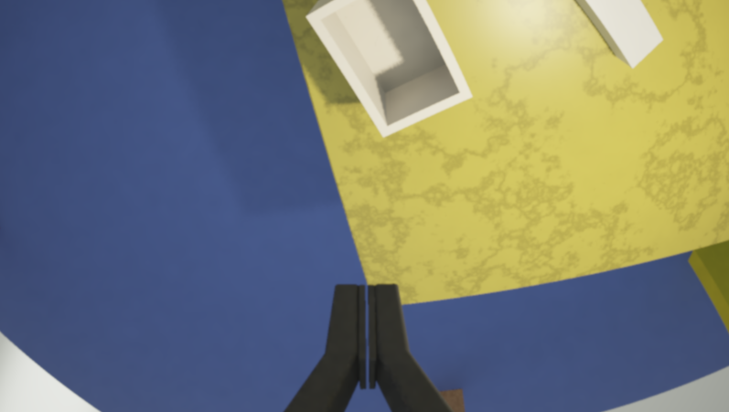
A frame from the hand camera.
The camera depth at the bin seen at (390, 52) is 33.8 cm.
Of the two, the block seen at (619, 19) and the spot at pixel (141, 3), the farther is the spot at pixel (141, 3).
The image puts the spot at pixel (115, 153) at a depth of 138.4 cm.
Along the camera's viewing axis, the spot at pixel (509, 106) is 37.1 cm out.
When the spot at pixel (280, 216) and the spot at pixel (436, 312) are compared by distance to the camera, the closer is the spot at pixel (280, 216).
